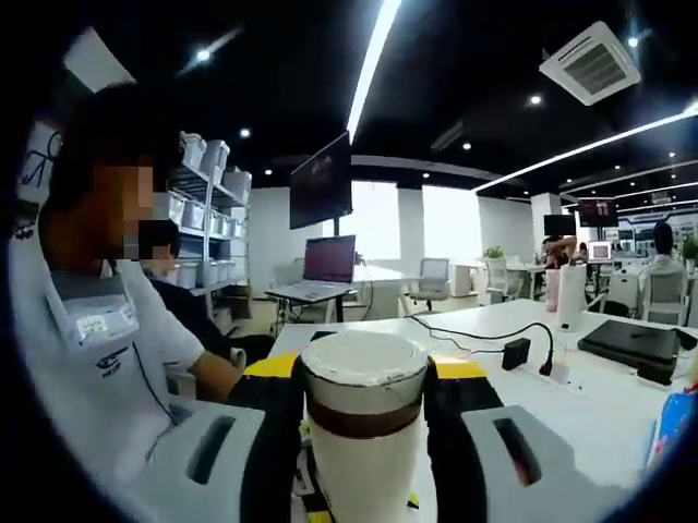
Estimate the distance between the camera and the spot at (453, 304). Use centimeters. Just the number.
379
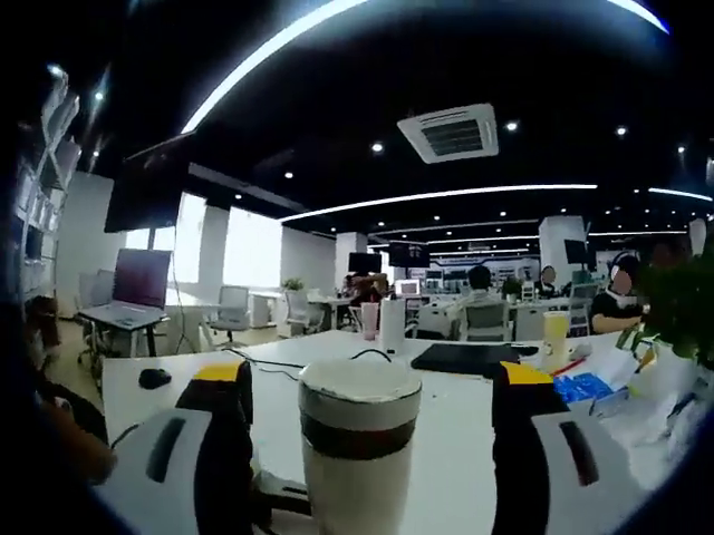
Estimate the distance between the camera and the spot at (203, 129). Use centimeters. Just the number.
225
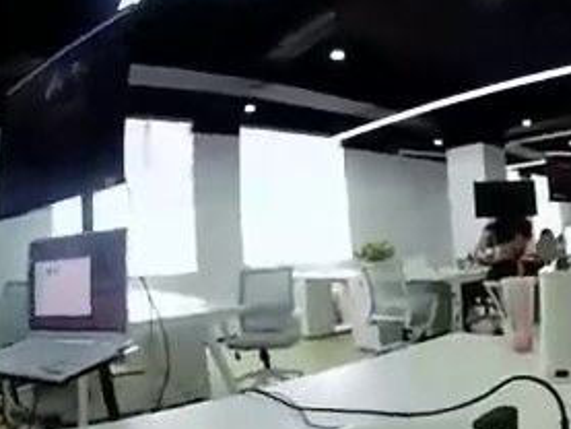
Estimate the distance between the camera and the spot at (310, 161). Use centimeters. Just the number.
599
